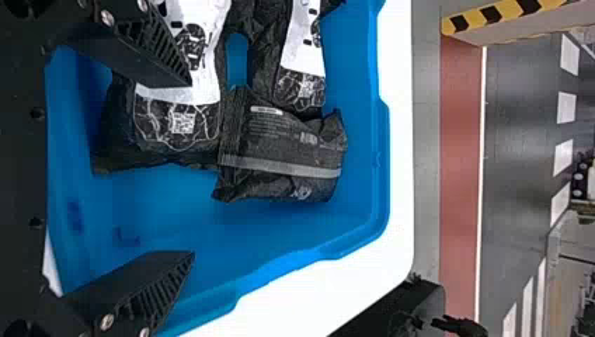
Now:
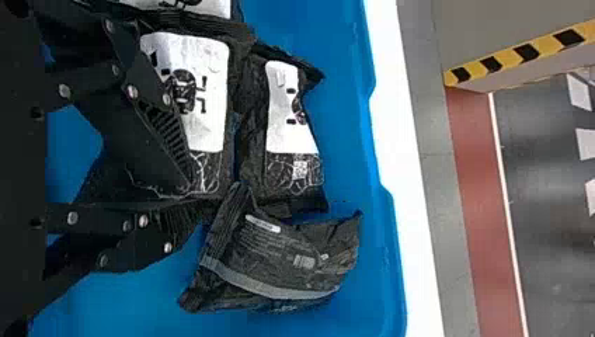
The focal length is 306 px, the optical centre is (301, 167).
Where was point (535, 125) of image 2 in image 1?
[521, 84]
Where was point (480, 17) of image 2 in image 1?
out of view
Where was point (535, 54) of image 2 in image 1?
[537, 6]
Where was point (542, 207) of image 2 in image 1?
[513, 164]
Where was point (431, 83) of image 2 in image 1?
[429, 29]
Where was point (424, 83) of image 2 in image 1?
[421, 29]
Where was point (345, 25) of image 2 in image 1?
out of view
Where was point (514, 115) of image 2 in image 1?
[503, 72]
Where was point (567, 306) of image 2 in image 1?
[516, 252]
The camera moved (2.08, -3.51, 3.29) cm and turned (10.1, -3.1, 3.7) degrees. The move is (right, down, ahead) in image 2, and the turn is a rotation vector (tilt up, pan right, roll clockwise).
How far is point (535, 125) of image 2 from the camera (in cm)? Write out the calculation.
Match in image 1: (521, 84)
Lens distortion: small
Without the rotation = (521, 84) rotated by (-10.1, 3.1, -3.7) degrees = (534, 123)
Shift in y = 123 − 125 = -2 px, too small to triangulate
Estimated depth ≈ 357.0 cm
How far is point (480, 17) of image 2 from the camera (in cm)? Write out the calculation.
Match in image 1: out of view, so can't triangulate
Estimated depth ≈ 193.7 cm
